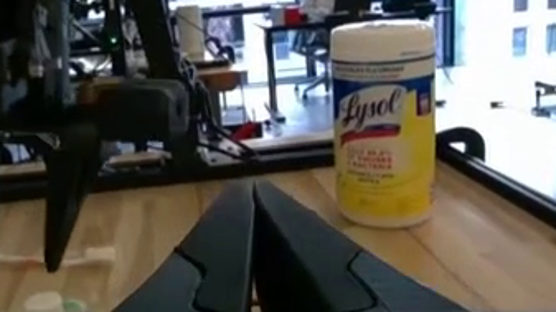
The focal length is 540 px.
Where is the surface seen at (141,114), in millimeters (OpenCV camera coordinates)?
(-70, -21, 268)

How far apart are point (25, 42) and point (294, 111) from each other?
142.91 inches

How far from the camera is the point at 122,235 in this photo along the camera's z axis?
0.601 meters

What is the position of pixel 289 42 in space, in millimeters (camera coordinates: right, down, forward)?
(78, -869, 4095)

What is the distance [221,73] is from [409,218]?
3.971ft

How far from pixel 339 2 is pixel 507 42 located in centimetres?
179.9

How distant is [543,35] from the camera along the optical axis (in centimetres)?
491.6

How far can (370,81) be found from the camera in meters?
0.544

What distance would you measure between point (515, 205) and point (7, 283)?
545mm

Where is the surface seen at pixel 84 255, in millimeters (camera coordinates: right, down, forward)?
(-206, 106, 559)

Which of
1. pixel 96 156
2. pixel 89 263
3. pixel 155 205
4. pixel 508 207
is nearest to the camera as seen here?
pixel 96 156

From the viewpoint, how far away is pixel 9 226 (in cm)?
63.1

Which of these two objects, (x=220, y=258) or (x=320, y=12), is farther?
(x=320, y=12)

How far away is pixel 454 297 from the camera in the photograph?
46.9cm

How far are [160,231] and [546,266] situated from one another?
38.0cm

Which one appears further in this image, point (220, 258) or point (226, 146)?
point (226, 146)

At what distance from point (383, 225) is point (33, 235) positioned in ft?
1.301

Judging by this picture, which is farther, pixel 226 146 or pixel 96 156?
pixel 226 146

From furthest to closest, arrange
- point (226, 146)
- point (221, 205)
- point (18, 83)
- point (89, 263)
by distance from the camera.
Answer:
point (226, 146) > point (89, 263) > point (18, 83) > point (221, 205)

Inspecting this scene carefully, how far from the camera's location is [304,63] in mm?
4143

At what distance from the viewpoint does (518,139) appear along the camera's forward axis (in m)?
3.507

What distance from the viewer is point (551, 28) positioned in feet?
15.995

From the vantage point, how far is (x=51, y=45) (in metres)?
0.273
